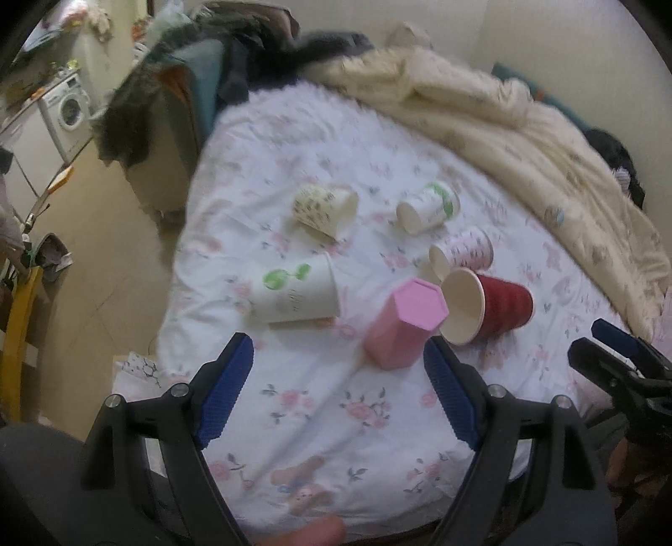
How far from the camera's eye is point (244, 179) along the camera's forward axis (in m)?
0.366

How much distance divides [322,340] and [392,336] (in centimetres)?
8.2

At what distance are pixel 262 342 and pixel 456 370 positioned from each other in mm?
214

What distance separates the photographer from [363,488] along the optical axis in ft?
0.567

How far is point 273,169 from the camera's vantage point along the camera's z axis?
0.415 m

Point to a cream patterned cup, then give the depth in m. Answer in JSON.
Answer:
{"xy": [323, 206], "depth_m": 0.307}

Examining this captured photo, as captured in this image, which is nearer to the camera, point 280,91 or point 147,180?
point 280,91

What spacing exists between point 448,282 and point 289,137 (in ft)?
1.378

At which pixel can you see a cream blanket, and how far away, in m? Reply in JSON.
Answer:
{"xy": [524, 130], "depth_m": 0.558}

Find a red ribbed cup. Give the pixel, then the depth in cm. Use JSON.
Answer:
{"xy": [487, 308], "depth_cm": 22.8}

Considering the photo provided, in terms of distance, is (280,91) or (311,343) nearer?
(311,343)

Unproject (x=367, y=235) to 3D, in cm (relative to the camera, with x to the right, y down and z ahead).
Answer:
(4.2, -4.7, 35.9)

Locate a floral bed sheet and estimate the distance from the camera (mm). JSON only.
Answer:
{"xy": [336, 403], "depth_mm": 229}

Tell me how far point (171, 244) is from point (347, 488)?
3.253 ft

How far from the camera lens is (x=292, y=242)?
0.336 metres

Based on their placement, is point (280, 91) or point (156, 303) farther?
point (156, 303)

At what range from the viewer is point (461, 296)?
27.5cm

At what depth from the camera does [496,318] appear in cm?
23.7

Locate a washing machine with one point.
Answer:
(69, 109)

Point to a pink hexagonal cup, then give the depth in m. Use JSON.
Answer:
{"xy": [402, 325], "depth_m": 0.199}

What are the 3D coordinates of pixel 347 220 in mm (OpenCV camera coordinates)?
(13, -65, 340)

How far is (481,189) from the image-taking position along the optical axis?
1.456 feet

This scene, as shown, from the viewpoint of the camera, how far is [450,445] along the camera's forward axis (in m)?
0.203
